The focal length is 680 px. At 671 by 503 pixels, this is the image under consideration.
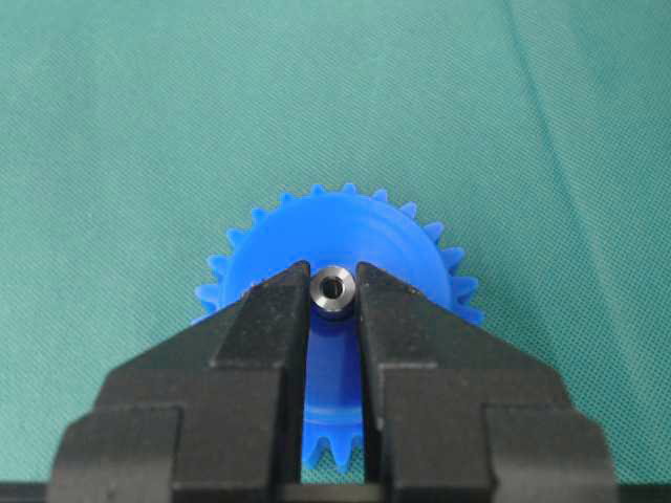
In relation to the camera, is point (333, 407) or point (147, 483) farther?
point (333, 407)

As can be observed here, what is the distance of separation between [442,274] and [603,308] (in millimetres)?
72

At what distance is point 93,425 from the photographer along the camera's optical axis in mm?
80

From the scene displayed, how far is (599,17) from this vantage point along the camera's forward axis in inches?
10.08

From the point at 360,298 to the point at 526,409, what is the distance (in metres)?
0.06

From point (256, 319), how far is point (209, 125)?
142 mm

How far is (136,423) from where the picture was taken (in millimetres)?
81

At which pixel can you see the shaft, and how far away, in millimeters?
[336, 288], 158 millimeters

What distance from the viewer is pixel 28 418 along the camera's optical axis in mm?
204

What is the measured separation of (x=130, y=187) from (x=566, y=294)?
14.8 cm

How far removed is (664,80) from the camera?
0.805 ft

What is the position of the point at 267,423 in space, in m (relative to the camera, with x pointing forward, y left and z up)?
(0.086, 0.008, -0.020)

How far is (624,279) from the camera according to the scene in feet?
0.71

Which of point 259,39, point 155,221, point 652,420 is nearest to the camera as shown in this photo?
point 652,420

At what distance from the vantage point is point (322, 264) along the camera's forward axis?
174 millimetres

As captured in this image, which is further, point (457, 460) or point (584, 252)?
point (584, 252)

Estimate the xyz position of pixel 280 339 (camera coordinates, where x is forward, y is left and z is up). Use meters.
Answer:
(0.107, 0.008, -0.012)

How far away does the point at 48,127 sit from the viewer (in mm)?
241
